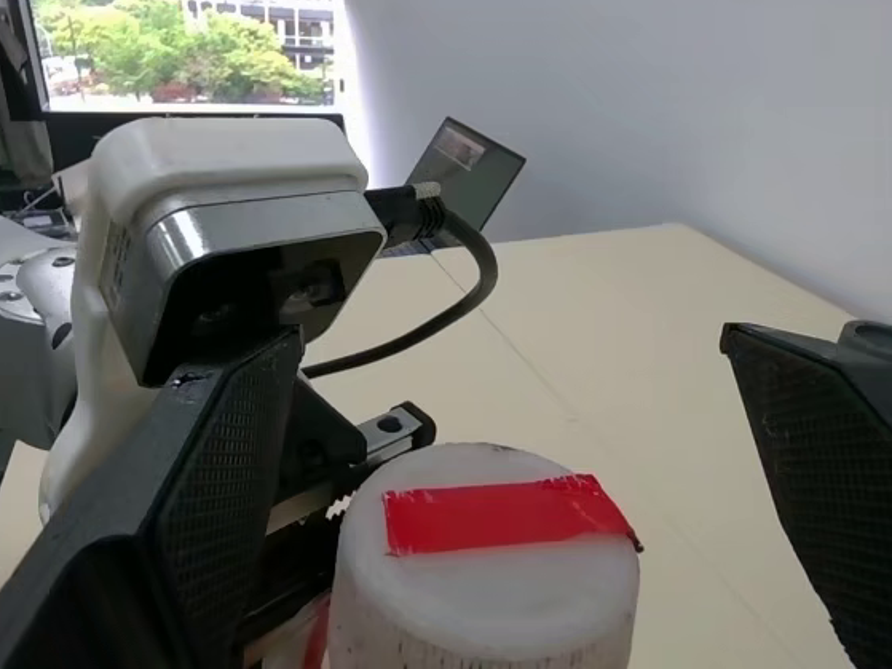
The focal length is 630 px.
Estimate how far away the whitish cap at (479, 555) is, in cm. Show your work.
True size ≈ 4.7 cm
Endpoints: (337, 555), (639, 555)
Apparent size = 639 - 337 = 302 px
Distance = focal length × true size / apparent size = 630 × 4.7 / 302 = 9.8 cm
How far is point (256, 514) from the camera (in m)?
0.08
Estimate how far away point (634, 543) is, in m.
0.10
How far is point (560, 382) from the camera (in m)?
0.53
